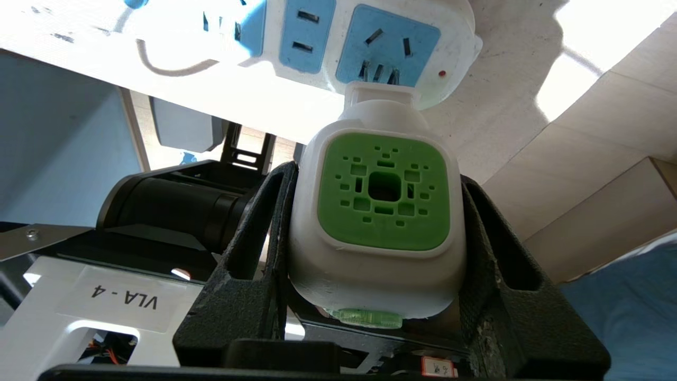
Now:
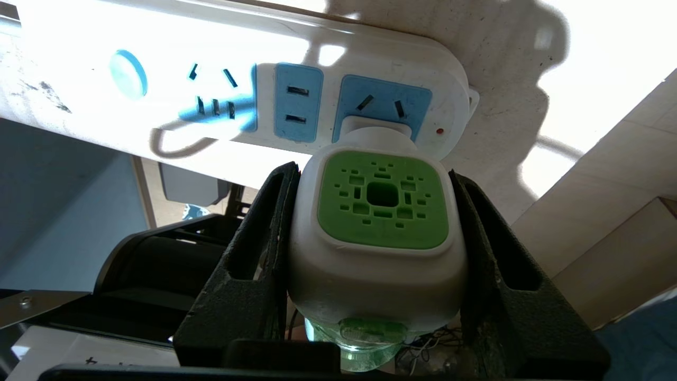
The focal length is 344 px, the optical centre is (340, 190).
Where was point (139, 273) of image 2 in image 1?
[139, 212]
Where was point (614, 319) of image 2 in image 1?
[590, 271]
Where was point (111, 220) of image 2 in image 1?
[106, 164]
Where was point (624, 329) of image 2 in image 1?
[598, 280]
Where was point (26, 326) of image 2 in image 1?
[35, 256]
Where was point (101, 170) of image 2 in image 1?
[92, 112]
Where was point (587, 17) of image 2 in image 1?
out of view
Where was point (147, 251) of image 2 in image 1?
[146, 191]
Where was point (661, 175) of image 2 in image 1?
[654, 135]
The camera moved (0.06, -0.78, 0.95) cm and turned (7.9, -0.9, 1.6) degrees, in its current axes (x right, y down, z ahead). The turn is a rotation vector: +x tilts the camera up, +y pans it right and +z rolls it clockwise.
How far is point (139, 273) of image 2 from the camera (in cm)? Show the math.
Same point in image 1: (139, 212)
Lens distortion: small
Corrected for the turn = (139, 212) rotated by (-7.9, 0.9, -1.6) degrees = (144, 266)
Parallax in y = 266 − 273 = -7 px, too small to triangulate
Depth by eye ≈ 42.2 cm
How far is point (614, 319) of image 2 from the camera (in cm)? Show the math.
Same point in image 1: (590, 271)
Lens distortion: small
Corrected for the turn = (590, 271) rotated by (-7.9, 0.9, -1.6) degrees = (612, 317)
Parallax in x = 612 − 614 = -2 px, too small to triangulate
Depth by eye ≈ 114.6 cm
